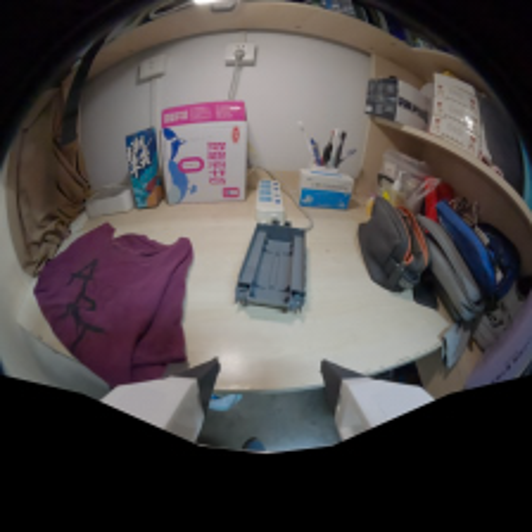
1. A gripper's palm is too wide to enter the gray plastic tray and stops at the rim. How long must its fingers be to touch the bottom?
~1 in.
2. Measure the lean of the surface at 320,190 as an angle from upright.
~2°.
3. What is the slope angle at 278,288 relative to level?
~2°.
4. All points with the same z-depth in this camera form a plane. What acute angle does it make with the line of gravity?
~42°.
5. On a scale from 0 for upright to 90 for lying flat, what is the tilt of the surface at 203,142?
~1°.
